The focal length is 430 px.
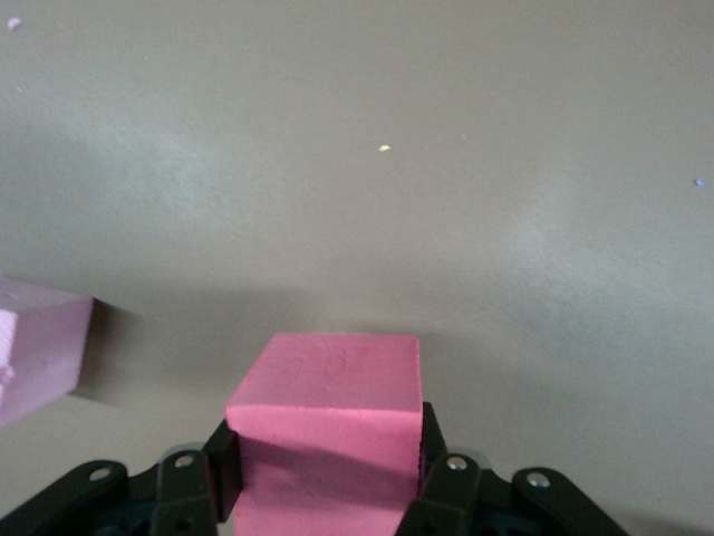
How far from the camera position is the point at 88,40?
25.2 centimetres

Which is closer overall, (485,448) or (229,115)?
(229,115)

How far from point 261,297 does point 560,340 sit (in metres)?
0.191

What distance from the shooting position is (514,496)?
0.348 feet

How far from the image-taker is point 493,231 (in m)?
0.268

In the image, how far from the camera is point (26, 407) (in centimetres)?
22.2

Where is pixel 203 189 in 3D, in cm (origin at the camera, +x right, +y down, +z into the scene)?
(-9.5, -5.1, 26.2)

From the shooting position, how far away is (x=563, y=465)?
0.283 metres

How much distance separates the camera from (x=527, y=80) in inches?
10.24

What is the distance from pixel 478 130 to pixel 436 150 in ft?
0.092

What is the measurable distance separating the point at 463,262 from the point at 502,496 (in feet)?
0.576

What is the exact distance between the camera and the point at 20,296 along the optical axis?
232 millimetres

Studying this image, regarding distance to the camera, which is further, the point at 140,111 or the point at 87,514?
the point at 140,111

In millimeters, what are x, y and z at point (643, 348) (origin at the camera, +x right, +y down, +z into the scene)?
(183, 49, 277)

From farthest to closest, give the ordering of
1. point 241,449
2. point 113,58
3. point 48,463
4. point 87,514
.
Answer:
point 48,463 > point 113,58 > point 241,449 > point 87,514

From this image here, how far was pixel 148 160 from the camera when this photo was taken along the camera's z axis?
0.259 m

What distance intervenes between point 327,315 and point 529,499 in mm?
183

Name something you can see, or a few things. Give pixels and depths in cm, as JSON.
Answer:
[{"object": "red-pink cube", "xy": [326, 429], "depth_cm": 12.8}]
